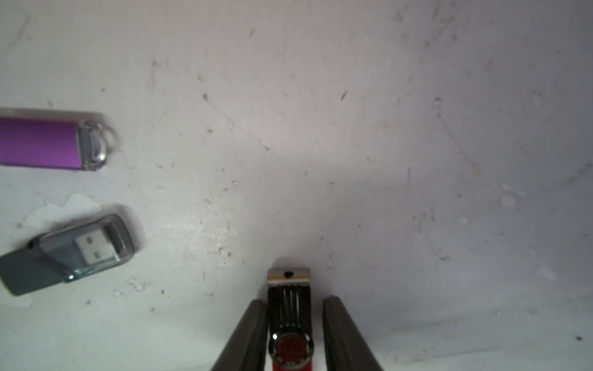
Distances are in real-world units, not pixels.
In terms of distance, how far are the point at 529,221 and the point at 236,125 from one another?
12.3 centimetres

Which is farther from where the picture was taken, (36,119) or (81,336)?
(81,336)

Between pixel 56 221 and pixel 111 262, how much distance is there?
31 millimetres

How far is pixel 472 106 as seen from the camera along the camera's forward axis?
0.271 ft

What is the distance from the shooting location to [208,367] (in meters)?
0.104

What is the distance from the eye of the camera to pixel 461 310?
0.098 metres

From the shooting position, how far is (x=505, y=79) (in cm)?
8.1

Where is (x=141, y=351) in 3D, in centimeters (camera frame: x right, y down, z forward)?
(-7.3, 7.2, 10.2)

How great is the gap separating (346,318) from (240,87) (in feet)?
0.290

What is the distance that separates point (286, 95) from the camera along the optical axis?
0.267 ft

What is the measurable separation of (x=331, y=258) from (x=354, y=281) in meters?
0.014

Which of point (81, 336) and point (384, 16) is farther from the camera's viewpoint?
point (81, 336)

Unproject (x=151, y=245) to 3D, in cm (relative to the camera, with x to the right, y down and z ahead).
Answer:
(-6.2, 2.4, 9.3)

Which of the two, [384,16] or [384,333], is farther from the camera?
[384,333]

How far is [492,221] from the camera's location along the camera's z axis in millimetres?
91

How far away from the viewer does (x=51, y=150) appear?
0.252 ft

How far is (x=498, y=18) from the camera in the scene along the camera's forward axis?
77 millimetres
